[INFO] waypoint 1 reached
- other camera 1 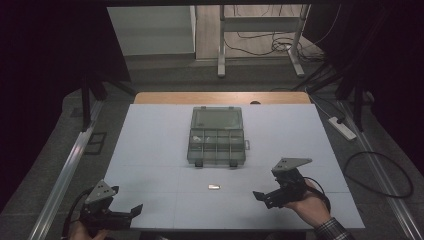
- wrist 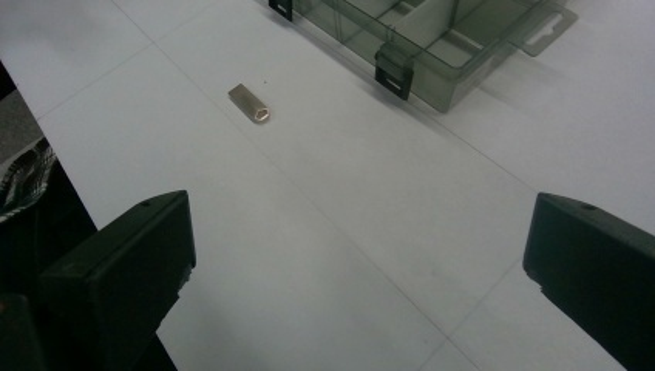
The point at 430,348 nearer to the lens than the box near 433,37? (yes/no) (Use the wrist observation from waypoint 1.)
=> yes
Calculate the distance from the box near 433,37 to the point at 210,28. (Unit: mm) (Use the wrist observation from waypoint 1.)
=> approx. 178 millimeters
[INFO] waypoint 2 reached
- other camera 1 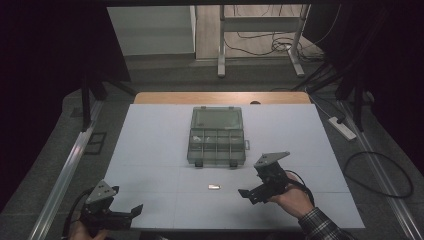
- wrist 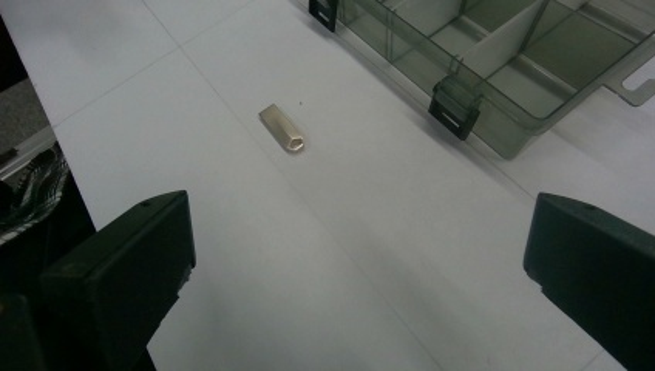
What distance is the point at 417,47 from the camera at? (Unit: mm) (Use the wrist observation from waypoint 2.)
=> approx. 177 millimeters
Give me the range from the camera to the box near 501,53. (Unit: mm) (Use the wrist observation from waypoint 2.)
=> approx. 188 millimeters
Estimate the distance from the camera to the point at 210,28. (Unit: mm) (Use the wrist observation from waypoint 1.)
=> approx. 276 millimeters
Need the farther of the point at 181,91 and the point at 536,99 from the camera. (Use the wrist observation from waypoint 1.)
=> the point at 181,91
